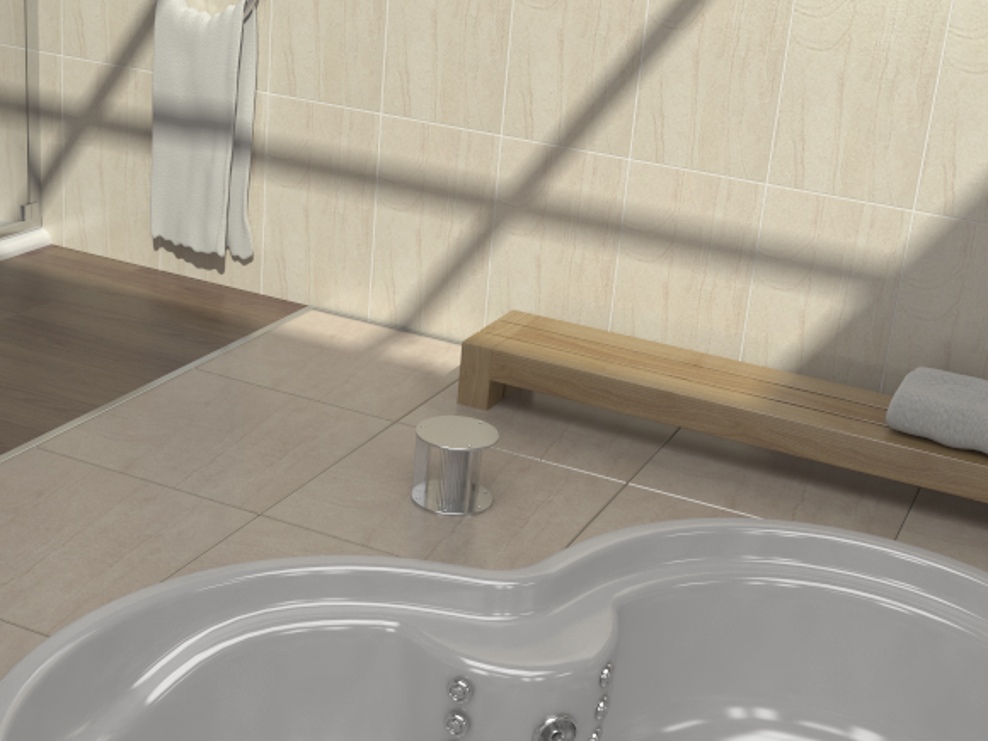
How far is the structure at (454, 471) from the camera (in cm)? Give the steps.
Opposite edges: (454, 414), (454, 514)
Real span ≈ 18.0 cm
Apparent span = 514 − 414 = 100 px
Focal length ≈ 1510 px
Distance from the camera = focal length × real span / apparent span = 1510 × 18.0 / 100 = 271.8 cm
